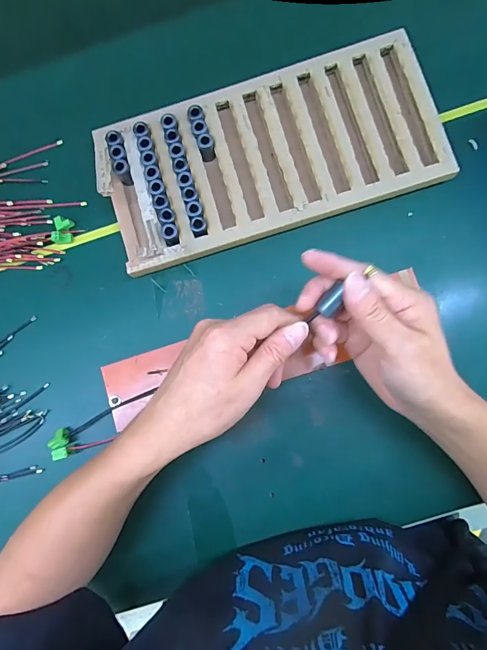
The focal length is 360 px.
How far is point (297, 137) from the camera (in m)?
0.381
